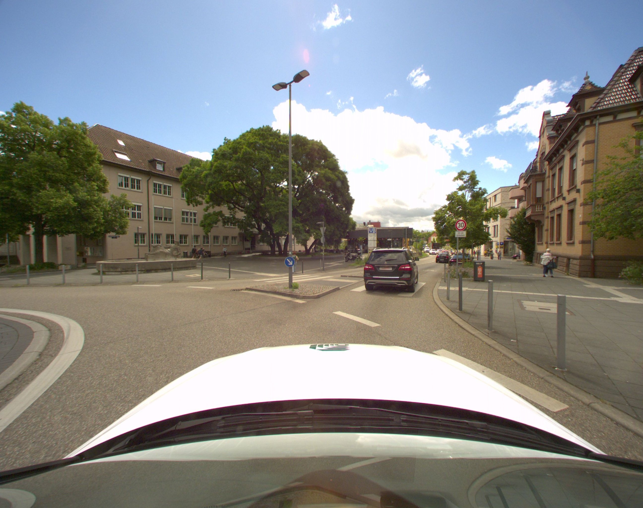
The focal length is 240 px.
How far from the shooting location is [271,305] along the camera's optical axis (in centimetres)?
705

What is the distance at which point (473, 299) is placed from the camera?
760 centimetres

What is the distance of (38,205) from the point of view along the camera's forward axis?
16.7 meters

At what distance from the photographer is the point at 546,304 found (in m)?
6.72

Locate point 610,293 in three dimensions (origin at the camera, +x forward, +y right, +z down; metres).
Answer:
(8.26, 9.78, 1.39)

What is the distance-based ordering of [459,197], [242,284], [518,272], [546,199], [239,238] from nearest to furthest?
[242,284]
[459,197]
[518,272]
[546,199]
[239,238]

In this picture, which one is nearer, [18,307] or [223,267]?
[18,307]

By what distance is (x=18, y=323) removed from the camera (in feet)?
17.3

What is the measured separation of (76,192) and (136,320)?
67.5 feet

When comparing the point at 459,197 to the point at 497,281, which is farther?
the point at 459,197

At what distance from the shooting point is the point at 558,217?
59.7 feet

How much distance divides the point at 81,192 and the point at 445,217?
1073 inches

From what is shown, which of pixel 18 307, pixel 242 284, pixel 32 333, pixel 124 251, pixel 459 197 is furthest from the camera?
pixel 124 251

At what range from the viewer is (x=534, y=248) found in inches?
999

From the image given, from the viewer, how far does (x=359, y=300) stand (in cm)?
774

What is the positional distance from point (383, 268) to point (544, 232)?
21.8 m

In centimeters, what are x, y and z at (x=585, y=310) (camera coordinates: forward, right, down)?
(605, 652, 143)

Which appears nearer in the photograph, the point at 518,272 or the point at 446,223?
the point at 446,223

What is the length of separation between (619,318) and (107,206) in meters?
31.5

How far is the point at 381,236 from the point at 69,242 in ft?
138

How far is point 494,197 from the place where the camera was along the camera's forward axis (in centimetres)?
5399

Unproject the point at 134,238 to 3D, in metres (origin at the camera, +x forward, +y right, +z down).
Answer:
(30.56, -24.29, -1.69)

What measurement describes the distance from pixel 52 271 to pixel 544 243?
39.7 meters
